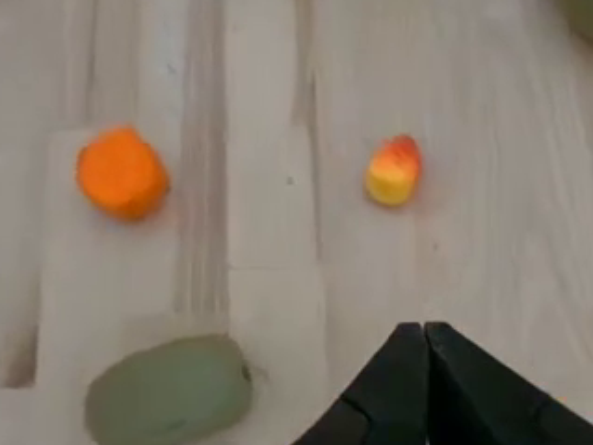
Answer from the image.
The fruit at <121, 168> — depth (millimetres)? approximately 278mm
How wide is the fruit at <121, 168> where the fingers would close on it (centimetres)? approximately 4cm
